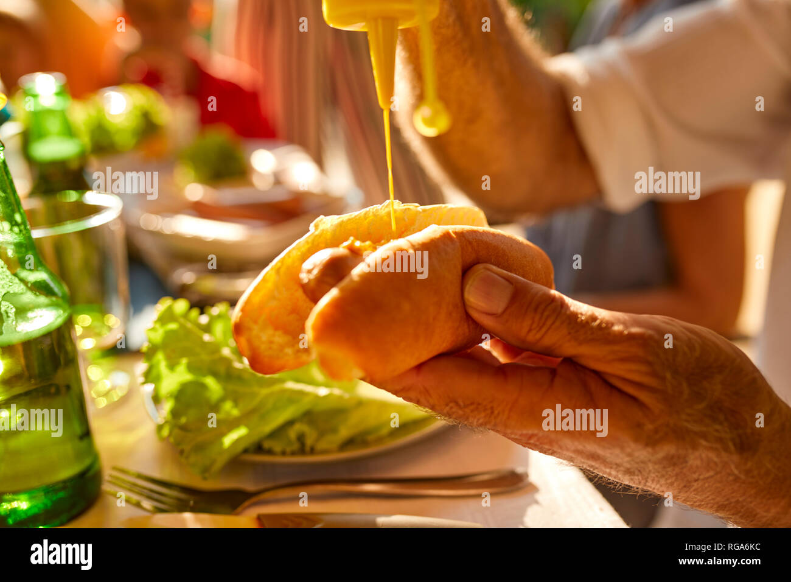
From the image, the width of the hot dog bun @ [283, 288] is estimated at 2 inches.
Depth comparison of the silver fork @ [243, 498] and the rolled-up sleeve cuff @ [608, 121]: the farther is the rolled-up sleeve cuff.
The estimate for the length of the silver fork @ [243, 498] is 7 inches.
In camera coordinates, the hot dog bun @ [283, 288] has a depth of 13 inches.
